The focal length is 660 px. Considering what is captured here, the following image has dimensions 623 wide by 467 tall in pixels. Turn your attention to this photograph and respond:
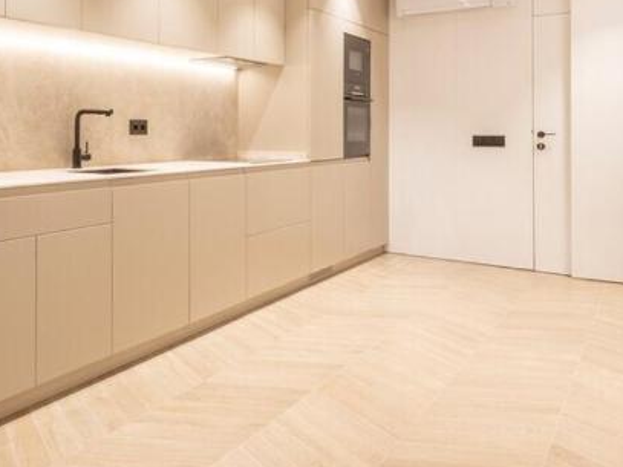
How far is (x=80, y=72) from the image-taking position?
355 cm

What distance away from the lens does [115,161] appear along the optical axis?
388 centimetres

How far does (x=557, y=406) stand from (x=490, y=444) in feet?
1.93

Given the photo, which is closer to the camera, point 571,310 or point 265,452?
point 265,452

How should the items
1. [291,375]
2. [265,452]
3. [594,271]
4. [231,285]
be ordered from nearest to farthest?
[265,452]
[291,375]
[231,285]
[594,271]

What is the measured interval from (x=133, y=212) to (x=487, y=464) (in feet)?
5.74

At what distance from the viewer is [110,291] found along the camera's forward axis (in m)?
3.06

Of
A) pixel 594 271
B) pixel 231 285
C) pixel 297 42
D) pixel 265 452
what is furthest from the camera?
pixel 594 271

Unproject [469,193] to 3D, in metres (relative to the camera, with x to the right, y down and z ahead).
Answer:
(1.33, -0.40, 6.50)

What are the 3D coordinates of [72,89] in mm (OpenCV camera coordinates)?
(-1350, -813, 3501)

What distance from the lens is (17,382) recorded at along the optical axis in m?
2.58

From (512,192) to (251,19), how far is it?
2.93 metres

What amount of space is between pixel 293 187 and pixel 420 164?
2.20 meters

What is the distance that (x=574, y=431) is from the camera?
3124 mm

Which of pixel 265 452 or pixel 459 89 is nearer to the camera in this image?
pixel 265 452

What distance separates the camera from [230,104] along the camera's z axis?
16.7 feet

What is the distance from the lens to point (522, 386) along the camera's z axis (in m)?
3.57

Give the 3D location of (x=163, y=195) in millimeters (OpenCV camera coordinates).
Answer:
(-773, -197, 3358)

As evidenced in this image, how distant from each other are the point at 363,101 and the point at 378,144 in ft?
1.86

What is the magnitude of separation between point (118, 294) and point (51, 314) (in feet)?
1.44

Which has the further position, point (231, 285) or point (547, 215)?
point (547, 215)

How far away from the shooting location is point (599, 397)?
3528 mm

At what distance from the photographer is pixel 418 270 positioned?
611 centimetres
